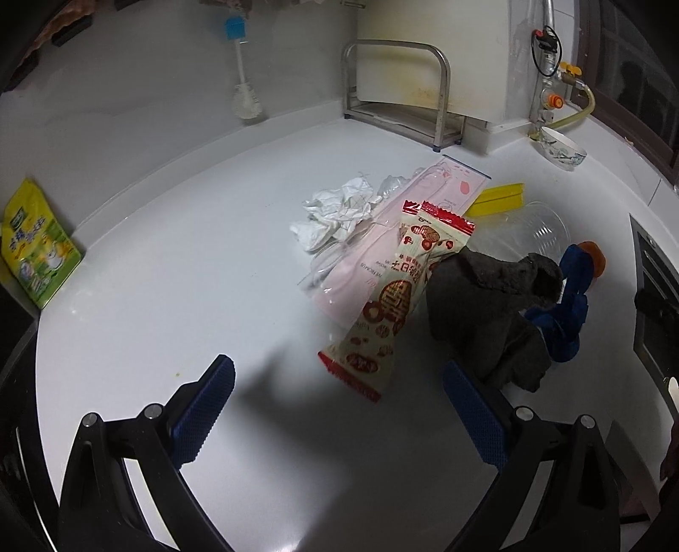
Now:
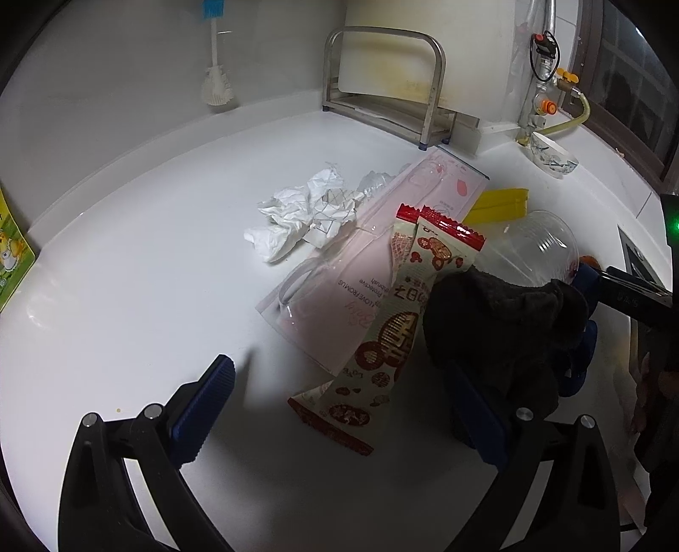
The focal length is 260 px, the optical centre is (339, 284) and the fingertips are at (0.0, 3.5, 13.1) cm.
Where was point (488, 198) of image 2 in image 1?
[487, 194]
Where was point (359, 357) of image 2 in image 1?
[365, 313]
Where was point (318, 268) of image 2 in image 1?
[343, 255]
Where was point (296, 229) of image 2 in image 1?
[334, 227]
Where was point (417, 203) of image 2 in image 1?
[426, 199]
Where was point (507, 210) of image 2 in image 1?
[504, 203]
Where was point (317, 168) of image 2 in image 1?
[348, 175]
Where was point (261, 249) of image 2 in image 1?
[303, 240]
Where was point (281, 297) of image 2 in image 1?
[315, 278]
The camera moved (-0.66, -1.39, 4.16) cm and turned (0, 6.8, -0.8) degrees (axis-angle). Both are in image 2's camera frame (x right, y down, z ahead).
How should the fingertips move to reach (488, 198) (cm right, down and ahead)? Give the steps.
In image 1: (487, 194)
Lens distortion: significant, but it mostly cancels in the depth
With the camera's turn undone = (487, 194) rotated by (0, -6.8, 0.8) degrees = (450, 201)
Parallax in x = 450 - 488 = -38 px
Pixels from centre = 450 - 339 = 111 px
Depth = (focal length * move right - pixels from centre * move ahead) / parallax = (260 * (-0.66) - 111 * 4.16) / (-38) = (-171.6 - 461.76) / (-38) = -633.36 / (-38) = 16.7 cm
Right of the camera ~ 11.3 cm
Down from the camera ~ -6.6 cm
From the fingertips = (right, down, depth) - fingertips = (11.3, -6.6, 16.7) - (0.0, 3.5, 13.1) = (11.3, -10.1, 3.6) cm
Between the fingers? no
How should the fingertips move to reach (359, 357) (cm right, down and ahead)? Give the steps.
In image 1: (365, 313)
Lens distortion: small
With the camera's turn undone = (365, 313) rotated by (0, -6.8, 0.8) degrees = (334, 313)
Parallax in y = 313 - 357 = -44 px
Pixels from centre = 313 - 284 = 29 px
Depth = (focal length * move down - pixels from centre * move ahead) / parallax = (260 * (-1.39) - 29 * 4.16) / (-44) = (-361.4 - 120.64) / (-44) = -482.04 / (-44) = 11.0 cm
Right of the camera = (x - centre x) * depth / focal length = (359 - 339) * 11.0 / 260 = 0.8 cm
Down from the camera = (y - centre y) * depth / focal length = (357 - 284) * 11.0 / 260 = 3.1 cm
From the fingertips = (right, down, depth) - fingertips = (0.8, 3.1, 11.0) - (0.0, 3.5, 13.1) = (0.8, -0.4, -2.1) cm
Between the fingers? yes
